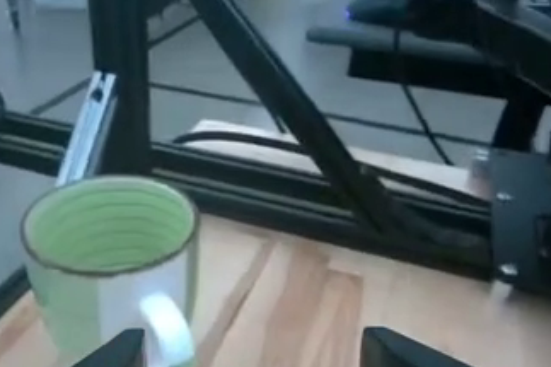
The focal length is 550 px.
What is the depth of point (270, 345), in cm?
35.1
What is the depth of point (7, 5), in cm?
382.1
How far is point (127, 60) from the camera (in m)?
0.44
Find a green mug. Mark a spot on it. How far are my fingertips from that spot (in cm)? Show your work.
Where the fingertips would meet: at (254, 346), depth: about 10.9 cm
Green mug: at (110, 275), depth: about 24.2 cm
Ahead = object depth - fingertip depth = 24.2 - 10.9 = 13.3 cm
Right of the fingertips: about -5.0 cm
Down from the fingertips: about -0.8 cm
Total distance = sqrt(ahead^2 + right^2 + down^2) = sqrt(13.3^2 + (-5.0)^2 + (-0.8)^2) = 14.2 cm
